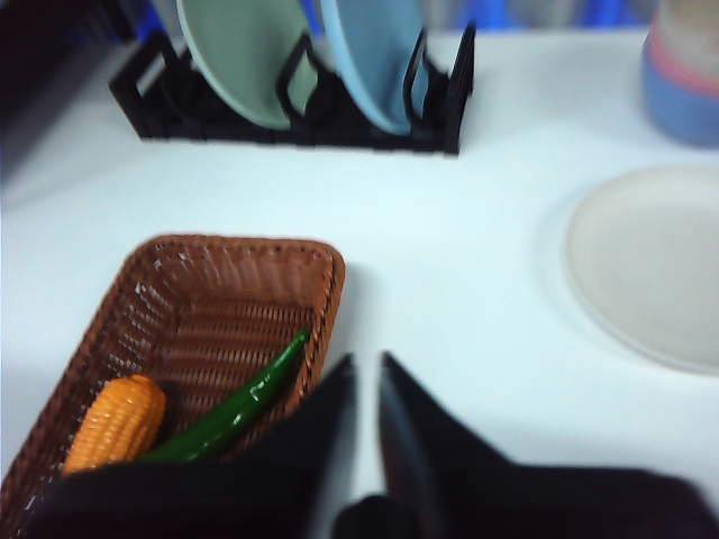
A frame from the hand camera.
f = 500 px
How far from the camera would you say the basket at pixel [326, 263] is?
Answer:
Roughly 40.5 centimetres
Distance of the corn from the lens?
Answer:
Roughly 35.2 centimetres
